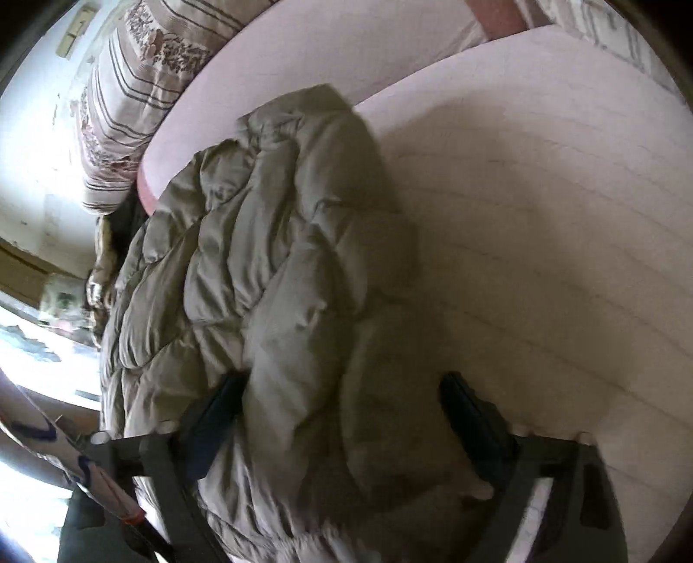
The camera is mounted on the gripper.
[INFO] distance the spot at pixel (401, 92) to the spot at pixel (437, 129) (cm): 12.1
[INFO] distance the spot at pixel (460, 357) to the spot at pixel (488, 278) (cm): 4.3
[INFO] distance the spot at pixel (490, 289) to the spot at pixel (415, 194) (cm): 9.1
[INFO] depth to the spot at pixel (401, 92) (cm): 24.4
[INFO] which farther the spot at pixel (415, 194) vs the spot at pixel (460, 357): spot at pixel (415, 194)
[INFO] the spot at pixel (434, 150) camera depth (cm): 17.7
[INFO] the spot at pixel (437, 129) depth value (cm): 18.3
